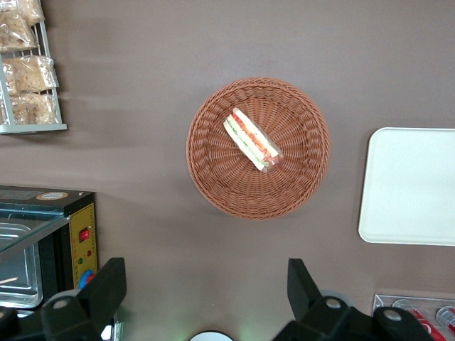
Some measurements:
To nudge the sandwich at [252, 141] with the gripper, which way should the gripper head, left or right, from the camera's view?
right
From the wrist camera's view, if the gripper slides left, is it moving away from or toward the sandwich at [252, 141]?
away from
